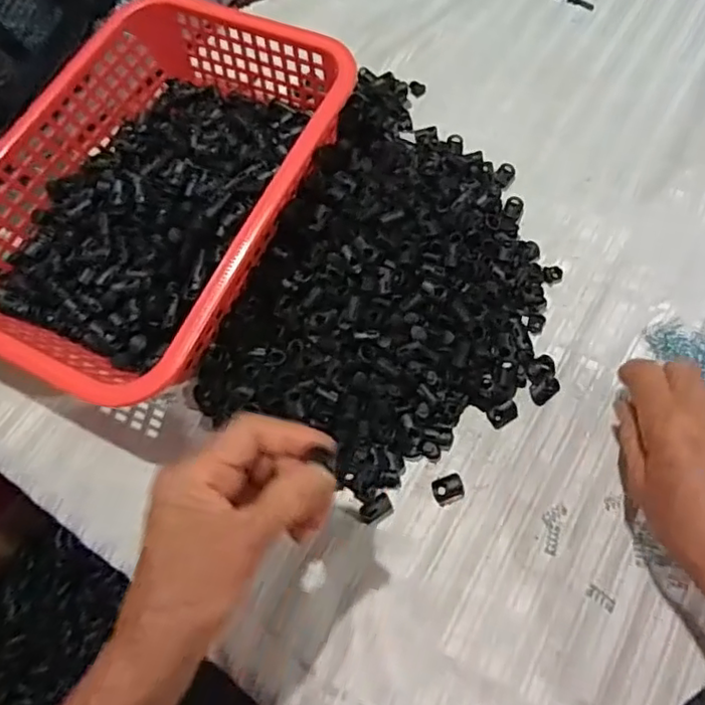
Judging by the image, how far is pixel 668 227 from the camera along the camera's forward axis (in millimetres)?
439

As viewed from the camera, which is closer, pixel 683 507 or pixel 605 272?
pixel 683 507

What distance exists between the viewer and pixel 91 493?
44.1 centimetres

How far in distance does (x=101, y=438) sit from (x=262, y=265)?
0.161 m

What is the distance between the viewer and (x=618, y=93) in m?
0.490

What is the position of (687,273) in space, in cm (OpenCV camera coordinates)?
(24.7, -5.9, 42.4)

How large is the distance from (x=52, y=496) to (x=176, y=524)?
0.189m

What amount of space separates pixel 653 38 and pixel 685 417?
1.268ft

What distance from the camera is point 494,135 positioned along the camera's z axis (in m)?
0.495

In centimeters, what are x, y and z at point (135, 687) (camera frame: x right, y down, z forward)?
(-8.7, 13.4, 28.7)

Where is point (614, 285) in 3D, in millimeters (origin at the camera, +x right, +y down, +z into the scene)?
(195, -50, 434)

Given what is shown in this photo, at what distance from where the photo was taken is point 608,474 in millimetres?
393

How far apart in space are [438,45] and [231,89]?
0.194 metres

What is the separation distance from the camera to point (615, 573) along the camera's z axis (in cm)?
37.7

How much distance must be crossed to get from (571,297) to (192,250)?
281 millimetres

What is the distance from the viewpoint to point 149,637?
28.6 cm

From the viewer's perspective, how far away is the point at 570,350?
1.387 ft

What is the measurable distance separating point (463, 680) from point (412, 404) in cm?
15.7

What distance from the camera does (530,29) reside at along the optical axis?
52.8 cm

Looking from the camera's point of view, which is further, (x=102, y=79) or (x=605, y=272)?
(x=102, y=79)

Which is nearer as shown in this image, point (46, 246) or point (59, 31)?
point (46, 246)

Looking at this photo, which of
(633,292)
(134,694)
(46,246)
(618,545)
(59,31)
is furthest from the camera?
(59,31)

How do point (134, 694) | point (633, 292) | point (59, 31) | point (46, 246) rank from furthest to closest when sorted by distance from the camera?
1. point (59, 31)
2. point (46, 246)
3. point (633, 292)
4. point (134, 694)
